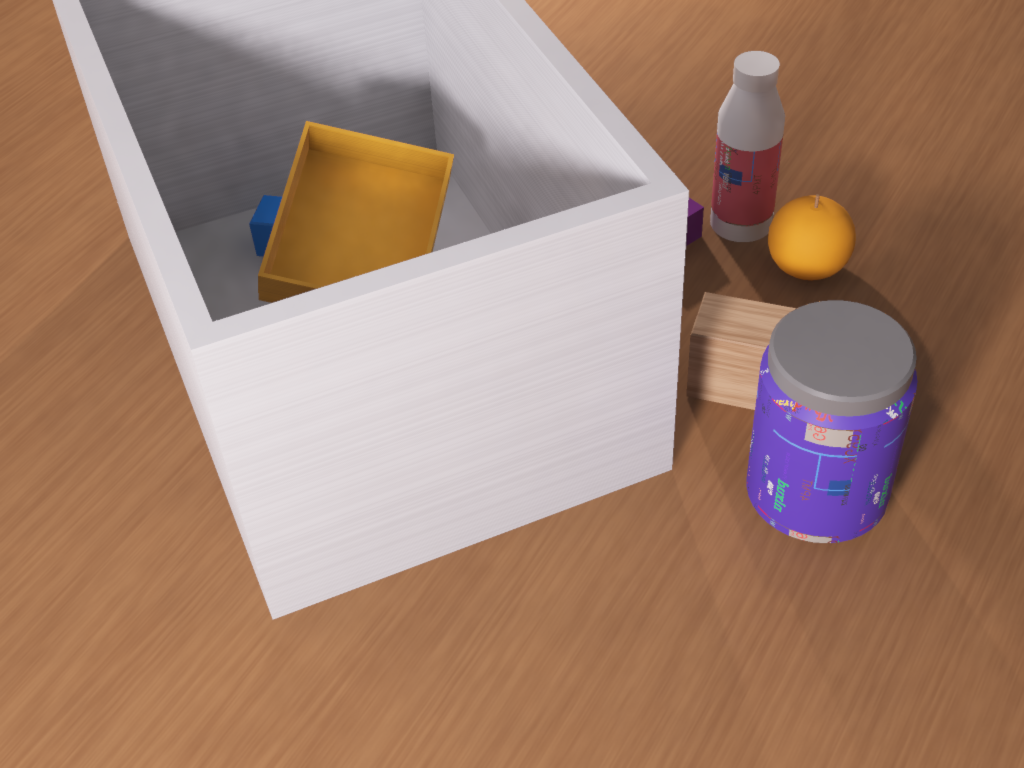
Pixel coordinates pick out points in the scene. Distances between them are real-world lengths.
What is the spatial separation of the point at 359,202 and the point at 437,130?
0.196 meters

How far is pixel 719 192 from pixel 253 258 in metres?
0.343

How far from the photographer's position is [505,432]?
0.764m

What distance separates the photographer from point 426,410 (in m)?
0.725

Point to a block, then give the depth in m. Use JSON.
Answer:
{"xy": [730, 348], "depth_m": 0.853}

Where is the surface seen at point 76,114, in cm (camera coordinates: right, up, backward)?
(-36.6, 22.7, -115.2)

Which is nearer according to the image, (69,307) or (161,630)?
(161,630)

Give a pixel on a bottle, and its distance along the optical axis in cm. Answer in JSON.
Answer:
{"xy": [748, 150], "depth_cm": 94.1}

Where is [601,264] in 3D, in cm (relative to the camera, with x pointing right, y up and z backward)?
(4.6, 6.2, -70.6)

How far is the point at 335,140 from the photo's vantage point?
2.916 feet

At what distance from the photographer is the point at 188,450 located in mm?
884

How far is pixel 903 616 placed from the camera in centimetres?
77.3

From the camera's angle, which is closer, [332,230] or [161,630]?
[161,630]

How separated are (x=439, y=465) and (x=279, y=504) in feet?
0.300

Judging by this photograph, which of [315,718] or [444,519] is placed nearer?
[315,718]

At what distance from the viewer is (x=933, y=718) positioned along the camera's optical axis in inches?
28.67

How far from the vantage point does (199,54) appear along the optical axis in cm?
94.4

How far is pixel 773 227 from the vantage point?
950 millimetres

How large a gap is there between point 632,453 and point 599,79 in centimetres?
44.2
